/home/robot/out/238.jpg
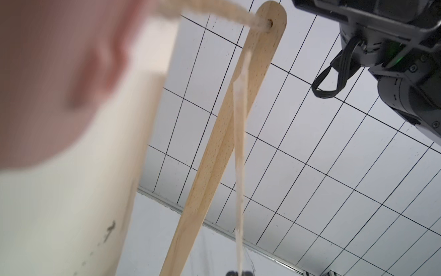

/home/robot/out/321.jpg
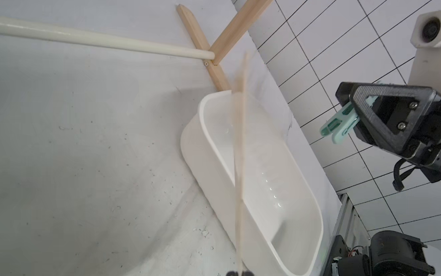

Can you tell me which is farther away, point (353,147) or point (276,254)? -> Given point (353,147) and point (276,254), the farther one from the lens is point (353,147).
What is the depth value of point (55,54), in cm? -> Point (55,54) has a depth from the camera of 24.4 centimetres.
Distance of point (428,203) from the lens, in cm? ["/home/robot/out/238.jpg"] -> The scene depth at point (428,203) is 50.4 centimetres.
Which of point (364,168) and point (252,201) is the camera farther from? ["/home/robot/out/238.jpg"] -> When point (364,168) and point (252,201) are compared by camera distance, the farther is point (252,201).
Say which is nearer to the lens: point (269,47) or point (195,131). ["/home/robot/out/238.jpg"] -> In the comparison between point (269,47) and point (195,131), the closer to the camera is point (269,47).
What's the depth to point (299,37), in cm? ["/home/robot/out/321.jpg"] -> The camera sees point (299,37) at a depth of 64.6 centimetres.
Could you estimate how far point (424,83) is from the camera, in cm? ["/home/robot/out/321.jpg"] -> Point (424,83) sits 24.5 centimetres from the camera.
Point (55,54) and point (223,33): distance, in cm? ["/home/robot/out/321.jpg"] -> Point (55,54) and point (223,33) are 24.8 centimetres apart.
